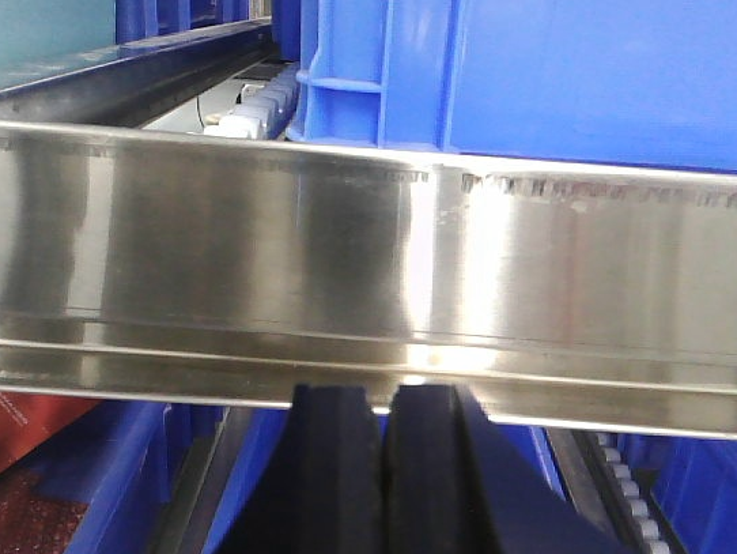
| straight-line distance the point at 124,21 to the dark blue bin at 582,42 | 39.8 cm. |
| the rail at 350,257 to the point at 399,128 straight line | 7.4 cm. |
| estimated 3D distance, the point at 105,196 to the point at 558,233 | 15.1 cm. |
